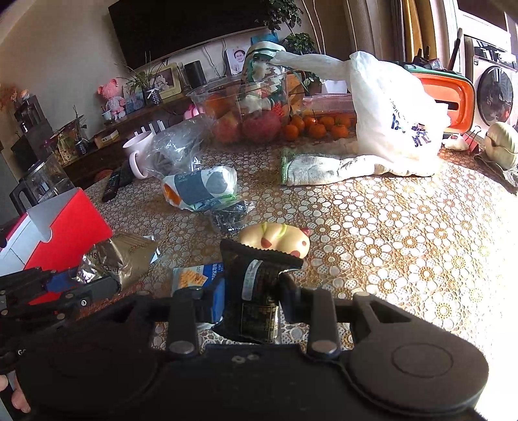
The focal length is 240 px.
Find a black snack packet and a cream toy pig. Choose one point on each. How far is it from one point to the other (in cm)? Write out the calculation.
Black snack packet: pixel (256, 285), depth ≈ 12.8 cm
Cream toy pig: pixel (275, 238), depth ≈ 23.6 cm
Difference across the image ≈ 2.7 cm
Depth difference = 23.6 - 12.8 = 10.8 cm
Distance = √(difference across the image² + depth difference²) = √(2.7² + 10.8²) = 11.1 cm
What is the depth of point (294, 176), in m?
0.35
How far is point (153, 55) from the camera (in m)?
1.41
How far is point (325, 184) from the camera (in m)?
0.35
